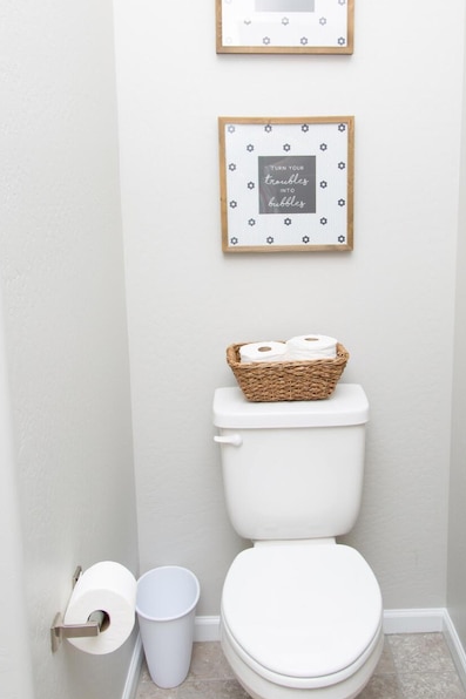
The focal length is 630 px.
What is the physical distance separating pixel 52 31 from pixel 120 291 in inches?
27.1

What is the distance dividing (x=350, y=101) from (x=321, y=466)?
94 centimetres

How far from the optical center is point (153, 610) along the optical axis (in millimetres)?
1842

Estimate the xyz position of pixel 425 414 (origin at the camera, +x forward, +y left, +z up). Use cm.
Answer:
(177, -55, -18)

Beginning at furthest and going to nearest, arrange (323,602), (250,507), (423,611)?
(423,611) > (250,507) > (323,602)

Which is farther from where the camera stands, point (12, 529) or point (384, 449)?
point (384, 449)

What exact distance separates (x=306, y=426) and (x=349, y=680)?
0.55 metres

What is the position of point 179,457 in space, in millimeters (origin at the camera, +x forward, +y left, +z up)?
(1823, 148, -302)

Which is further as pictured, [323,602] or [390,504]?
[390,504]

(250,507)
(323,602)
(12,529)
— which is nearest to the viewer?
(12,529)

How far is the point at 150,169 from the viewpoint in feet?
5.36

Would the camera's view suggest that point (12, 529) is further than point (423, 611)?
No

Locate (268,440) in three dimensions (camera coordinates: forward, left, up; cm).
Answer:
(157, -9, -22)

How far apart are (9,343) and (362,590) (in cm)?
91

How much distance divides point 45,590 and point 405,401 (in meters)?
1.07

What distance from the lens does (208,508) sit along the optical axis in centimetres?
185

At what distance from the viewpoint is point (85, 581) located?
1.19m

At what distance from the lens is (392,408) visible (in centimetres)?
177

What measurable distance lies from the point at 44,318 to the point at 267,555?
2.63 ft

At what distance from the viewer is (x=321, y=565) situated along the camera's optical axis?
147 centimetres

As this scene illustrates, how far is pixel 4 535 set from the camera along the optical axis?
965mm

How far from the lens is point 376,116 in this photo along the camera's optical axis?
1.58 m

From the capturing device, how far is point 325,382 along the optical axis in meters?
1.57
